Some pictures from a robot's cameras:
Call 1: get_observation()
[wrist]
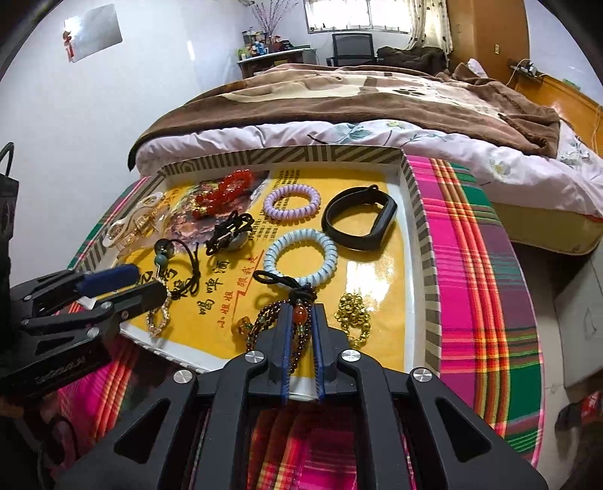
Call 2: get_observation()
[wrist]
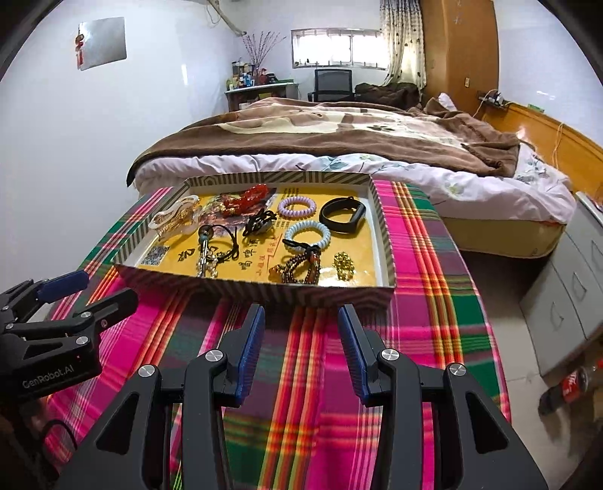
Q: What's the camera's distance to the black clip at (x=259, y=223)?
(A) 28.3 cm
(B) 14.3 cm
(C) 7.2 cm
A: A
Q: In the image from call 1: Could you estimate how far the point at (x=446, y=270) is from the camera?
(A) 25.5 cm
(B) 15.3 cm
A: B
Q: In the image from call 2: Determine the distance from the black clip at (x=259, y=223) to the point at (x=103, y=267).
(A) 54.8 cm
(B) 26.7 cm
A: B
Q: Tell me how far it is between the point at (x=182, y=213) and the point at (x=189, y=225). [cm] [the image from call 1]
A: 3.1 cm
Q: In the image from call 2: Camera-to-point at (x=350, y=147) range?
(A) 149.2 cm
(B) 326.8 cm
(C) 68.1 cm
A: C
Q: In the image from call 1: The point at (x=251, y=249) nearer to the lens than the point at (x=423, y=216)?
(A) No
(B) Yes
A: A
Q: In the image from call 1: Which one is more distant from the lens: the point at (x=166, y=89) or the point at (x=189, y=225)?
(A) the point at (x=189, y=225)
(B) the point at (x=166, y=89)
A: B
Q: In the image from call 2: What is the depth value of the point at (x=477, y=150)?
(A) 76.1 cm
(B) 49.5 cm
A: A
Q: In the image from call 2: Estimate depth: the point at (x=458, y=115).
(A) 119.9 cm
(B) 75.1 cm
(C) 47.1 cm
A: A
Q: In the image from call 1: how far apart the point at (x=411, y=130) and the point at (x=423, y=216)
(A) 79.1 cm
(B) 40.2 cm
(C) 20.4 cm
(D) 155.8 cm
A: B
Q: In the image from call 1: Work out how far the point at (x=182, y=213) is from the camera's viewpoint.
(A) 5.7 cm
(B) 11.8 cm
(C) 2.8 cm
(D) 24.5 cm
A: D
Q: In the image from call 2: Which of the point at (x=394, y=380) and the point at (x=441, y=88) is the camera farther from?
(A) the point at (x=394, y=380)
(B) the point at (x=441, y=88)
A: B
